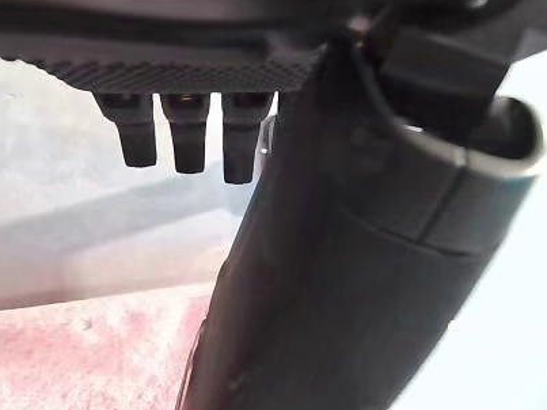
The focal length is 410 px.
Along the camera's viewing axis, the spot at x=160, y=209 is 23.1 cm out.
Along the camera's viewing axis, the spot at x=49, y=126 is 20.5 cm out.
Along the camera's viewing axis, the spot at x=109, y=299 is 18.1 cm out.
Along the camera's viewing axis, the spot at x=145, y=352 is 19.2 cm out.
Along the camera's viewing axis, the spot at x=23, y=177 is 20.5 cm out.
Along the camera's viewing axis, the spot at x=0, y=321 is 16.6 cm out.
